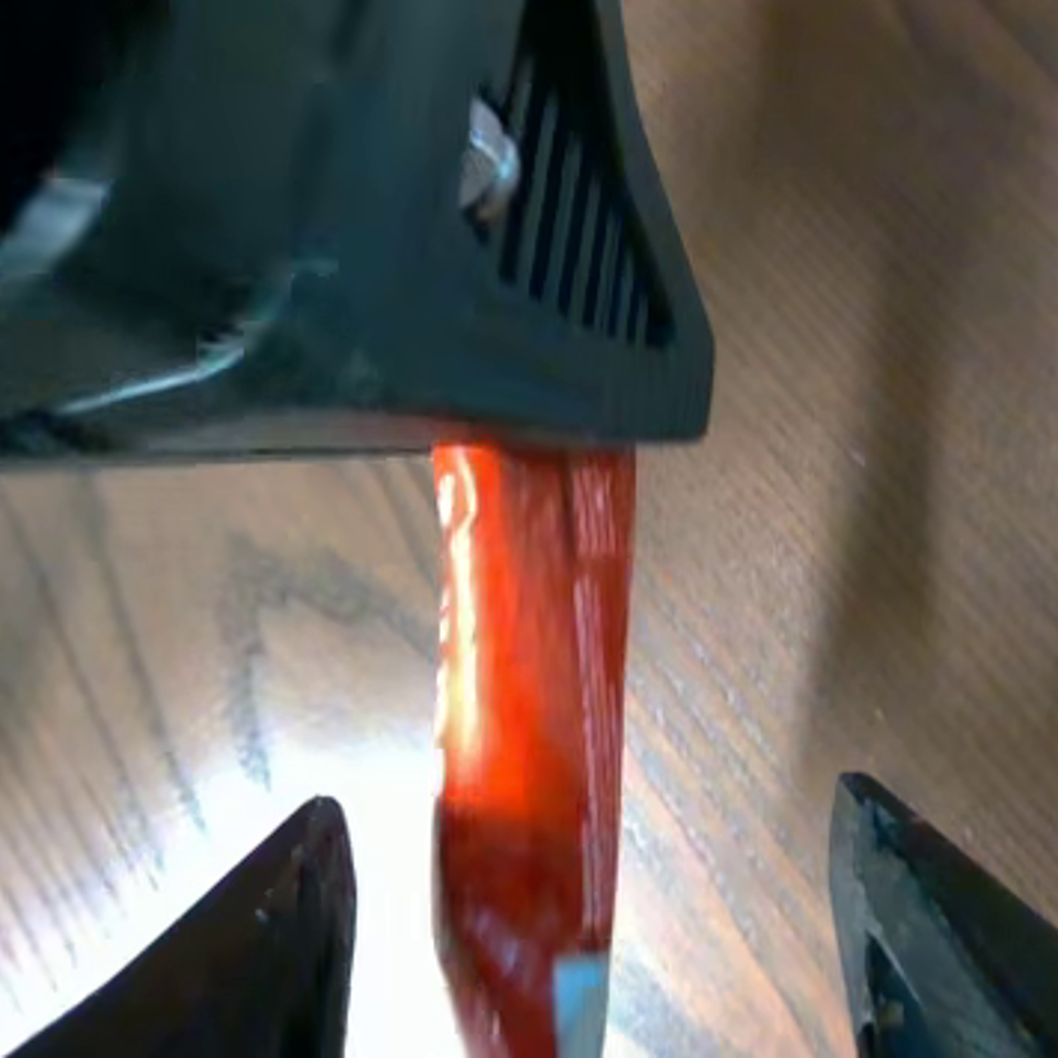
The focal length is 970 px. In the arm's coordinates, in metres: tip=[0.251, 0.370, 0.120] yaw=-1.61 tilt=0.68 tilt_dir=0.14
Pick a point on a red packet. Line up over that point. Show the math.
Red packet: at (533, 658)
Spot straight below the gripper: (567, 871)
Gap right in the image: about -0.002 m
Gap up in the image: about 0.020 m
Image right, in the arm's axes = (cos(yaw), sin(yaw)) = (cos(-1.61), sin(-1.61)) = (-0.039, -0.999)
Image up, in the arm's axes = (-sin(yaw), cos(yaw)) = (0.999, -0.039)
Move = gap right * image right + gap up * image up = -0.002 * (-0.039, -0.999) + 0.020 * (0.999, -0.039) = (0.020, 0.001) m
Target = tip + move = (0.251, 0.370) + (0.020, 0.001) = (0.271, 0.371) m
Length of the move = sqrt(0.020^2 + 0.001^2) = 0.02002 m
Lined up before moving (within 0.02 m)? 0.02002 >= 0.02, so no
